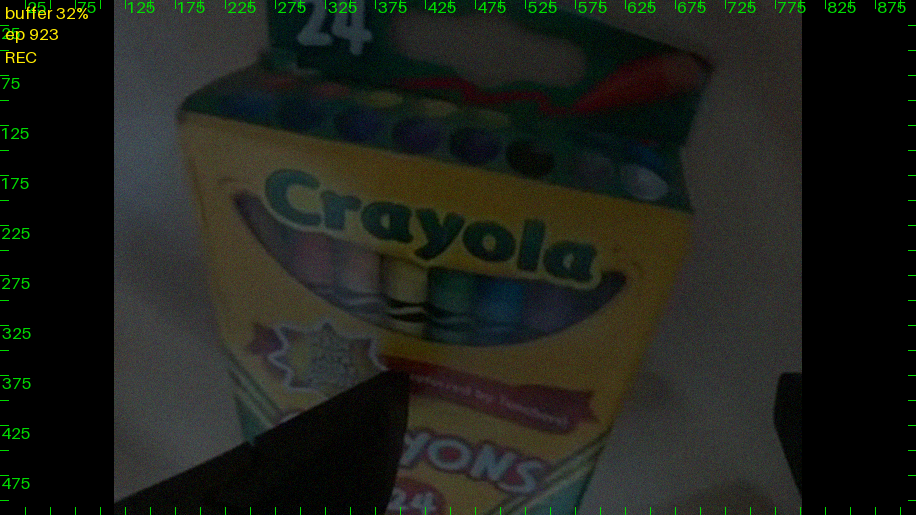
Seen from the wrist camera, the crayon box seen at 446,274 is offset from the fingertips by 2.5 cm to the left.
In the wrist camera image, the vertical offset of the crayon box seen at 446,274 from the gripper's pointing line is 2.6 cm up.
